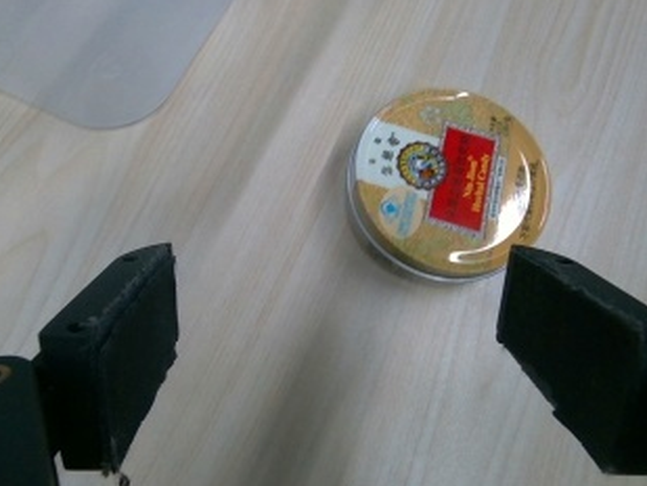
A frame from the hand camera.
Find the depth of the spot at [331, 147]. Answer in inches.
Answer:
7.2 inches
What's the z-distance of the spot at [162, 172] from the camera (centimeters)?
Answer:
17.2 centimeters
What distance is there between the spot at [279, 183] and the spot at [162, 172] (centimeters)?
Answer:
4.5 centimeters
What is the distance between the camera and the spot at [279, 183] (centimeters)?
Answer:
17.7 centimeters
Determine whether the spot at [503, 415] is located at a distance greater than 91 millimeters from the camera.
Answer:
yes
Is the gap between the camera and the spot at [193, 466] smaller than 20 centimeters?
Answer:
yes
